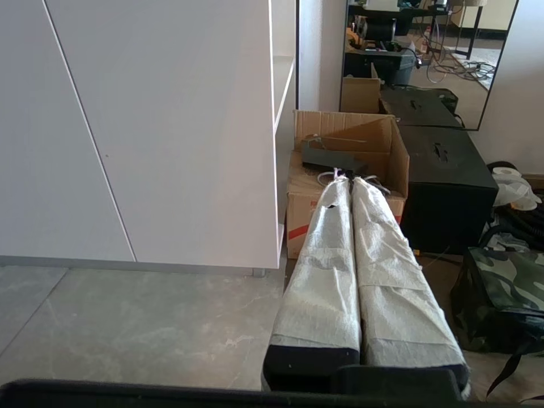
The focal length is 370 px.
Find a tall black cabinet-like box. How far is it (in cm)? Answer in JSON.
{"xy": [453, 187], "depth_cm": 97.2}
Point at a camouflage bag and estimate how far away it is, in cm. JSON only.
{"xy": [539, 306], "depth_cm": 75.8}
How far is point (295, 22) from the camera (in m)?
1.077
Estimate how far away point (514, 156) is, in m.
1.364
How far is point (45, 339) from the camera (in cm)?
84.4
